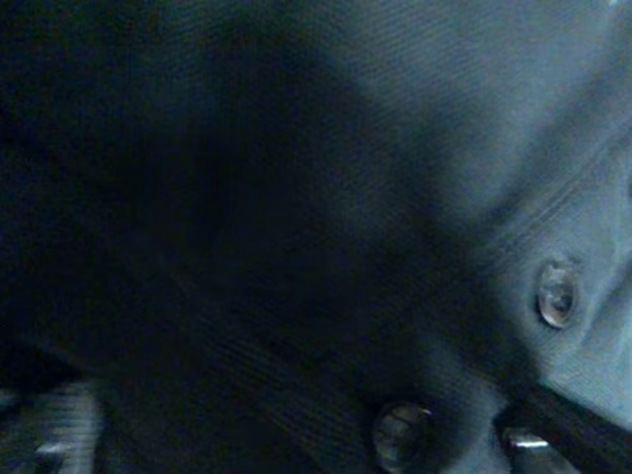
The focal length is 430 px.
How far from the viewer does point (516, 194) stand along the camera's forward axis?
3.77 inches

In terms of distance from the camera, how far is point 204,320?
0.074m

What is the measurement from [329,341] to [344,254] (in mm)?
16

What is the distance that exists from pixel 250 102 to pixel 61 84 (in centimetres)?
3.1

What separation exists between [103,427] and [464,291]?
0.241 ft

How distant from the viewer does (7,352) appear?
0.234 feet

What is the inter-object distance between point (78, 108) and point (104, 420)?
0.185 feet

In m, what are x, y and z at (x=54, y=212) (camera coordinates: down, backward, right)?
(-0.004, -0.071, -0.045)

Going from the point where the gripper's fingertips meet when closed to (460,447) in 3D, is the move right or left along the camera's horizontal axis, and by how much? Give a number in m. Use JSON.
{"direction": "right", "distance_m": 0.033}

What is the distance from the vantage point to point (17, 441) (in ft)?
0.217

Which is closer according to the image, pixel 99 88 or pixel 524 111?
pixel 99 88

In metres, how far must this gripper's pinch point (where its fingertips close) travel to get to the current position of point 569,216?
0.077

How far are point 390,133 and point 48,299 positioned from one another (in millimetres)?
69

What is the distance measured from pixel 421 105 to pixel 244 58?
3.5 centimetres

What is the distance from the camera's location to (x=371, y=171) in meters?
0.080

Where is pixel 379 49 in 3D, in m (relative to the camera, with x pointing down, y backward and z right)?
(-0.034, -0.079, 0.012)

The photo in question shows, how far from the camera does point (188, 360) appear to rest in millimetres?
74

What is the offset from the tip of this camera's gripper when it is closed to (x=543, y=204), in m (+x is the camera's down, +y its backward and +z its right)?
(-0.041, -0.004, 0.058)

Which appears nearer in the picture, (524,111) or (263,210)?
(263,210)

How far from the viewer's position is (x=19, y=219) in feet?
0.228

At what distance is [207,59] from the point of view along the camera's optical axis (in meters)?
0.072

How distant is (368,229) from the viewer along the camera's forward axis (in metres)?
0.081

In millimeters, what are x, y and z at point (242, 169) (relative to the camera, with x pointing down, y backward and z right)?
(-12, -75, -13)
